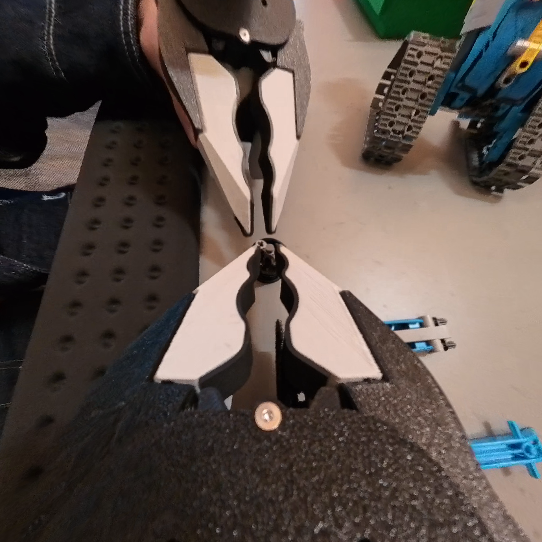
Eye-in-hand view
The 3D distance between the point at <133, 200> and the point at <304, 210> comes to 14.5 centimeters.
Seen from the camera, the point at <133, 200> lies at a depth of 18.1 centimeters.
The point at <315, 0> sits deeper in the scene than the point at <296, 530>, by 35.1 centimeters.
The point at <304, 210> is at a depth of 21.4 centimeters.
